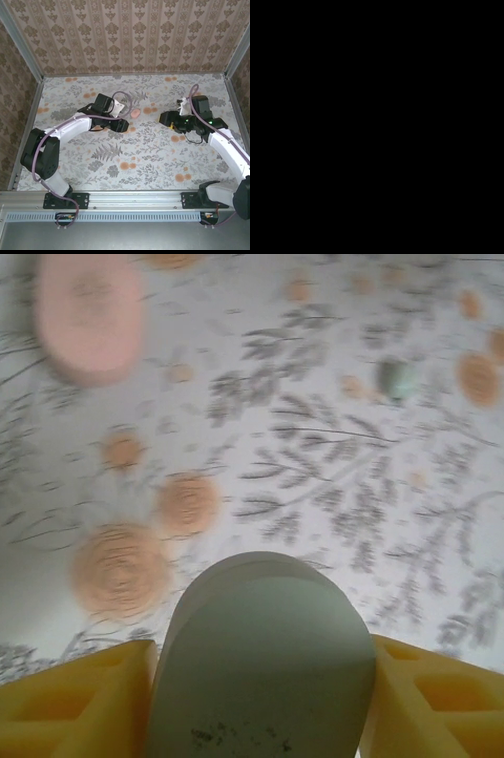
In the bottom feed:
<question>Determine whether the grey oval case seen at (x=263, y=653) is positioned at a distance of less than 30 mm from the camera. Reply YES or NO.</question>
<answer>NO</answer>
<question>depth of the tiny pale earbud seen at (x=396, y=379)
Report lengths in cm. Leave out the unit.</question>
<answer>23.7</answer>
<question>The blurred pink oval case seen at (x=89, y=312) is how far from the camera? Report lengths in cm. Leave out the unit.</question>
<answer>16.0</answer>
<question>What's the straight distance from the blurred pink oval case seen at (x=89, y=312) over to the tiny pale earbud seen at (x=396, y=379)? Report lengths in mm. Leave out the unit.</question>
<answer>167</answer>
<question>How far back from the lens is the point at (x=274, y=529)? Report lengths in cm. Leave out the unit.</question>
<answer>20.6</answer>
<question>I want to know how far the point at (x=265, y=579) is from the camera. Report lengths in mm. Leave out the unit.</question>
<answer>70</answer>
